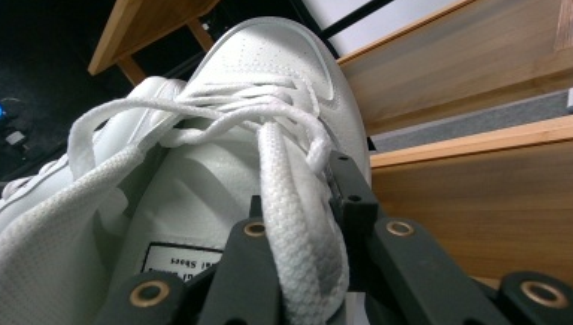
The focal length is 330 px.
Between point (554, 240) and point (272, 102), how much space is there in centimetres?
28.6

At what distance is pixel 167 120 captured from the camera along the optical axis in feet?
0.44

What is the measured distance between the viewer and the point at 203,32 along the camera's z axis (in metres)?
0.52

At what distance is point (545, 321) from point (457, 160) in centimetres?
42.5

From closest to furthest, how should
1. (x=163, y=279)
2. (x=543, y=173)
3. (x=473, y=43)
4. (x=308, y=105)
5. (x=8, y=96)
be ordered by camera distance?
(x=163, y=279)
(x=308, y=105)
(x=473, y=43)
(x=543, y=173)
(x=8, y=96)

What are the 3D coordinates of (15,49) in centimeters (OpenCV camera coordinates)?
(-92.3, -38.4, 107.6)

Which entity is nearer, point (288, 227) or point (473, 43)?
point (288, 227)

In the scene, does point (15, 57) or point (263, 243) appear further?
point (15, 57)

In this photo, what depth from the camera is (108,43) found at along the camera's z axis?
13.59 inches

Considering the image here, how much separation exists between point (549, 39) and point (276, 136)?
173mm

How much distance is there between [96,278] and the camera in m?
0.10

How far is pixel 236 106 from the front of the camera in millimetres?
139

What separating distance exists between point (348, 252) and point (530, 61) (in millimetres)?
154

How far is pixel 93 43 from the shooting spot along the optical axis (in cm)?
122.7

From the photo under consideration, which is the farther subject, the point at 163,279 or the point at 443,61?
the point at 443,61

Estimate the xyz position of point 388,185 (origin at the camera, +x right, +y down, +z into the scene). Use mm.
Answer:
(149, 34, 477)

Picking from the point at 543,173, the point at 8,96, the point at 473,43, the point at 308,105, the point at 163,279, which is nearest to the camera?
the point at 163,279

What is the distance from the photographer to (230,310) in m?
0.05

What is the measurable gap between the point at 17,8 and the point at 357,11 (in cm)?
120.5

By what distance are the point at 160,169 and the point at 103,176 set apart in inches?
2.21

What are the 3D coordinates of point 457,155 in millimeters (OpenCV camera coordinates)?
(229, -9, 437)

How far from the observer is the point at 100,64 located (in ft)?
1.30

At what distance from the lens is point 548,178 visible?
0.33 meters
